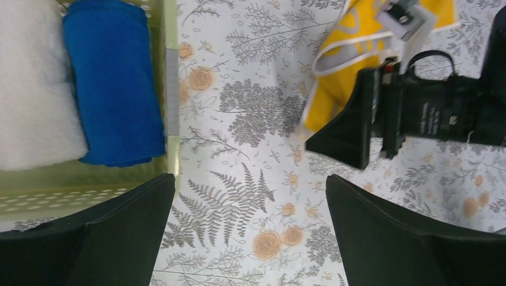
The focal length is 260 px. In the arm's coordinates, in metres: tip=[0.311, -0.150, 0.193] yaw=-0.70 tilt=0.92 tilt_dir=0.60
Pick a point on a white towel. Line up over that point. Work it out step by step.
White towel: pixel (30, 89)
Going straight down, the gripper lands at: (204, 160)
Error right in the picture ≈ -0.157 m
Error up in the picture ≈ 0.067 m
Picture right, in the arm's axes = (cos(yaw), sin(yaw)) = (cos(-0.70), sin(-0.70)) = (0.765, -0.644)
Picture up, in the arm's axes = (-sin(yaw), cos(yaw)) = (0.644, 0.765)
Move = error right × picture right + error up × picture up = -0.157 × (0.765, -0.644) + 0.067 × (0.644, 0.765) = (-0.077, 0.152) m
New position = tip + move = (0.311, -0.150) + (-0.077, 0.152) = (0.234, 0.002) m
Length of the move = √((-0.077)² + 0.152²) = 0.170 m
Lined up before the move (within 0.02 m)? 0.170 ≥ 0.02, so no
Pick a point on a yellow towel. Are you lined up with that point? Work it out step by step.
Yellow towel: pixel (340, 65)
Going straight down, the gripper lands at: (204, 160)
Error right in the picture ≈ 0.191 m
Error up in the picture ≈ 0.135 m
Picture right, in the arm's axes = (cos(yaw), sin(yaw)) = (cos(-0.70), sin(-0.70)) = (0.765, -0.644)
Picture up, in the arm's axes = (-sin(yaw), cos(yaw)) = (0.644, 0.765)
Move = error right × picture right + error up × picture up = 0.191 × (0.765, -0.644) + 0.135 × (0.644, 0.765) = (0.233, -0.020) m
New position = tip + move = (0.311, -0.150) + (0.233, -0.020) = (0.544, -0.170) m
Length of the move = √(0.233² + (-0.020)²) = 0.234 m
Lined up (within 0.02 m)? 0.234 ≥ 0.02, so no
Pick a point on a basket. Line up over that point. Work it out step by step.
Basket: pixel (170, 89)
Going straight down, the gripper lands at: (204, 160)
Error right in the picture ≈ -0.042 m
Error up in the picture ≈ 0.070 m
Picture right, in the arm's axes = (cos(yaw), sin(yaw)) = (cos(-0.70), sin(-0.70)) = (0.765, -0.644)
Picture up, in the arm's axes = (-sin(yaw), cos(yaw)) = (0.644, 0.765)
Move = error right × picture right + error up × picture up = -0.042 × (0.765, -0.644) + 0.070 × (0.644, 0.765) = (0.013, 0.081) m
New position = tip + move = (0.311, -0.150) + (0.013, 0.081) = (0.324, -0.069) m
Length of the move = √(0.013² + 0.081²) = 0.082 m
Lined up before the move (within 0.02 m)? 0.082 ≥ 0.02, so no
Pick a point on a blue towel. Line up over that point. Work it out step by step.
Blue towel: pixel (113, 83)
Going straight down, the gripper lands at: (204, 160)
Error right in the picture ≈ -0.093 m
Error up in the picture ≈ 0.076 m
Picture right, in the arm's axes = (cos(yaw), sin(yaw)) = (cos(-0.70), sin(-0.70)) = (0.765, -0.644)
Picture up, in the arm's axes = (-sin(yaw), cos(yaw)) = (0.644, 0.765)
Move = error right × picture right + error up × picture up = -0.093 × (0.765, -0.644) + 0.076 × (0.644, 0.765) = (-0.022, 0.118) m
New position = tip + move = (0.311, -0.150) + (-0.022, 0.118) = (0.289, -0.032) m
Length of the move = √((-0.022)² + 0.118²) = 0.120 m
Lined up before the move (within 0.02 m)? 0.120 ≥ 0.02, so no
